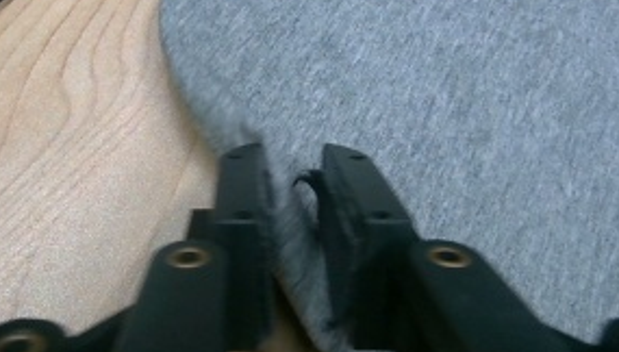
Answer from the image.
<question>What's the depth to pixel (x=22, y=35)?
1: 6 cm 2: 12 cm</question>
<answer>2</answer>
<question>Please tell me the depth of the grey hat near (x=496, y=74) as seen from the camera.
1: 13 cm 2: 25 cm 3: 49 cm</question>
<answer>1</answer>
<question>What depth does the camera see pixel (x=237, y=161) at?
1: 15 cm 2: 36 cm 3: 23 cm 4: 9 cm</question>
<answer>4</answer>
<question>whats closer to the camera pixel (x=370, y=324) or pixel (x=272, y=109)
1: pixel (x=272, y=109) 2: pixel (x=370, y=324)</question>
<answer>2</answer>
<question>Is pixel (x=502, y=205) out past 6 cm from the camera?
1: Yes 2: No</question>
<answer>1</answer>
<question>Could you work out the distance between pixel (x=263, y=137) and the grey hat near (x=496, y=74)?
1: 4 cm 2: 11 cm 3: 7 cm</question>
<answer>3</answer>
